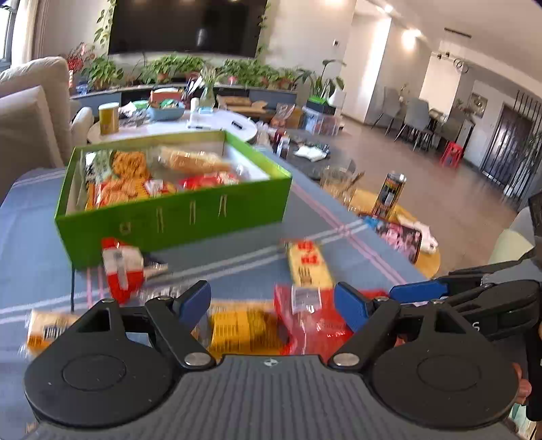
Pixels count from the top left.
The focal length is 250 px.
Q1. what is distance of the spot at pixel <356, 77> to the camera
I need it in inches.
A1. 140.1in.

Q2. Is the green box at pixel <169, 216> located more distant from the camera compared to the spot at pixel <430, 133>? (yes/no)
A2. No.

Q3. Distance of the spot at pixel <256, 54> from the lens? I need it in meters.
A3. 2.411m.

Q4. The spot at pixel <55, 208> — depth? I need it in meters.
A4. 0.275m.

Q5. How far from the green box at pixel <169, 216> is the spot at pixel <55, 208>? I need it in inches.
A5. 8.7in.

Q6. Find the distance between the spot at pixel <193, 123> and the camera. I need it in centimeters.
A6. 100.4cm.

